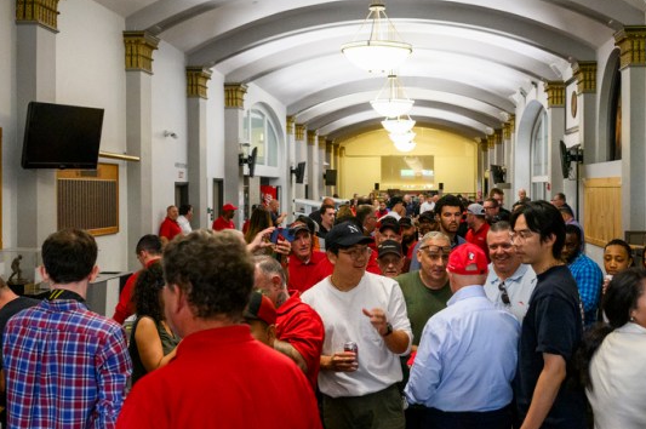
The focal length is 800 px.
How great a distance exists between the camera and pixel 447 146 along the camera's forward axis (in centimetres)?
3967

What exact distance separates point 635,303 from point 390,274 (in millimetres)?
2573

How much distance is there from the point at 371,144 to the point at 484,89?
1812 cm

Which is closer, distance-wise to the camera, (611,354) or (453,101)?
(611,354)

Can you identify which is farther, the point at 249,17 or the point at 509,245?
the point at 249,17

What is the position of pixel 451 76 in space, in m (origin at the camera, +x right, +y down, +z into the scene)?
(3.44, -3.68, 21.10)

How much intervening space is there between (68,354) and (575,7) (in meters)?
9.63

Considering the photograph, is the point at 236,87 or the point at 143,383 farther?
the point at 236,87

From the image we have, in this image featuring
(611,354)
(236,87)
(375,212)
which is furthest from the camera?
(236,87)

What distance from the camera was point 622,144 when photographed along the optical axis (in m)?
11.4

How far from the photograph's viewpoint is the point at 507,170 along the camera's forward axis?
24.4m

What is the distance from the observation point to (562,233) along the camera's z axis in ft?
10.3

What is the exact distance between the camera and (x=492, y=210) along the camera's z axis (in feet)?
36.2

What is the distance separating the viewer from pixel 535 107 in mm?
19572

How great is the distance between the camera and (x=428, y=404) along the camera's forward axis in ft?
10.4

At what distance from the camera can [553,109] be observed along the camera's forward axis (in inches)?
627

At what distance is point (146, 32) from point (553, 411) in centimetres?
925

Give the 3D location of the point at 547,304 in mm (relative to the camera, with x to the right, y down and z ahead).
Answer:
(823, 330, 2906)

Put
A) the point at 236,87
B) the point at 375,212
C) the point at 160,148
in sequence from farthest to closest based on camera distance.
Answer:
the point at 236,87 > the point at 160,148 > the point at 375,212

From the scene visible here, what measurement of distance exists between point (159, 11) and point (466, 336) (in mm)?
8970

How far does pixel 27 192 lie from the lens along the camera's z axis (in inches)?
325

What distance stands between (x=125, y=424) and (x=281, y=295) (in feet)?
6.29

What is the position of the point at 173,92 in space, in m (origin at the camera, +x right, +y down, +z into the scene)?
(-2.40, -1.98, 13.07)
